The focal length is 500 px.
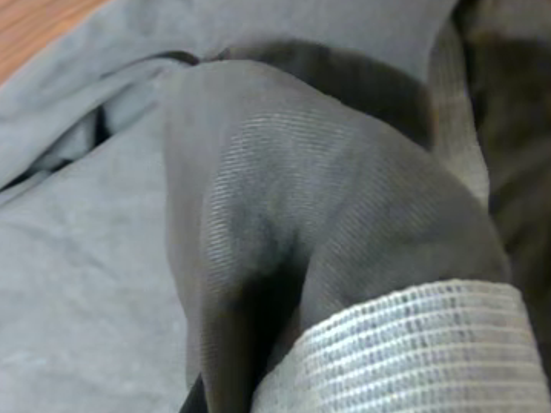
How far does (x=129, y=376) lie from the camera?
0.540ft

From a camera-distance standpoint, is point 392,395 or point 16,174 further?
point 16,174

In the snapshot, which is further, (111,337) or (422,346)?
(111,337)

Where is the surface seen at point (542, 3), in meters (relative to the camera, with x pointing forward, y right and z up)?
(0.138, 0.070, 0.053)

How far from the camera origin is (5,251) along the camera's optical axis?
19.5 cm

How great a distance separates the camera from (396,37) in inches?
5.74

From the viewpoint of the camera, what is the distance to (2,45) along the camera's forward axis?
0.222m

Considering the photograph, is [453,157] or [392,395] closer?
[392,395]

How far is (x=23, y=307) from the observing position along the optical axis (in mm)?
186

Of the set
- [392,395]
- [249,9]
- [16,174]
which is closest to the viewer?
[392,395]

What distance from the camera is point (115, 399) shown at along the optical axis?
0.165 metres

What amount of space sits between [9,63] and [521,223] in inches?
8.37

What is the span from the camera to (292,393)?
0.068 m

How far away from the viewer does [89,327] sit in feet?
0.570

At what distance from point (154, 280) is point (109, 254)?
0.022 metres

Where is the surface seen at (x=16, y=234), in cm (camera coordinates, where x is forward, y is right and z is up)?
(19.3, -10.5, -1.1)

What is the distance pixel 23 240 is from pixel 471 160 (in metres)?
0.164

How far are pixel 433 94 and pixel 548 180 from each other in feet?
0.122

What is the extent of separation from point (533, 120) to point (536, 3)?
32mm

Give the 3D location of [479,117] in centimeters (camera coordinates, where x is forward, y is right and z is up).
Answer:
(14.0, 5.5, 2.4)

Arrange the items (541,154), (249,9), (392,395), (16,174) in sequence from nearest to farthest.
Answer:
(392,395) → (541,154) → (249,9) → (16,174)

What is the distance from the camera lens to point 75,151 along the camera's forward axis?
18.7cm

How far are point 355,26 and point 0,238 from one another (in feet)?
0.519
